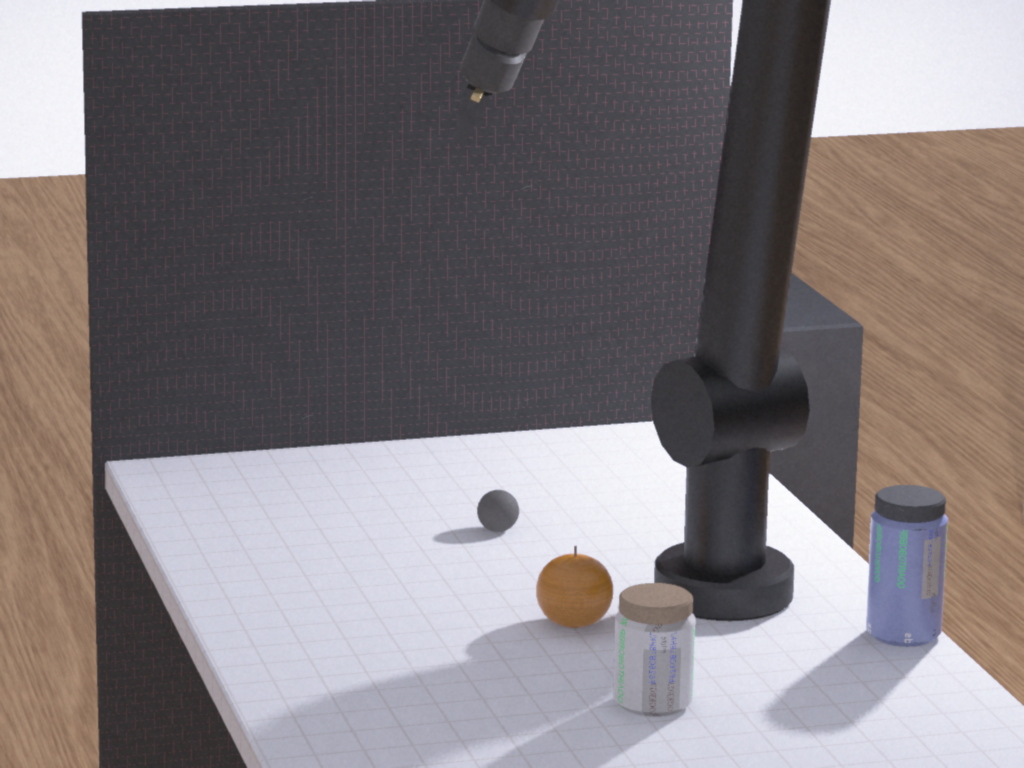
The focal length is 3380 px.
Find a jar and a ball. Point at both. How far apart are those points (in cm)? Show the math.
Jar: pixel (654, 649), depth: about 272.7 cm
Ball: pixel (498, 510), depth: about 314.8 cm
Gap across the image: about 16.0 cm
Depth gap = 314.8 - 272.7 = 42.1 cm
Total distance = sqrt(gap across the image^2 + depth gap^2) = sqrt(16.0^2 + 42.1^2) = 45.0 cm
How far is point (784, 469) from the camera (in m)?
4.16
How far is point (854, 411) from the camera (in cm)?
416.4
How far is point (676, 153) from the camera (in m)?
3.42
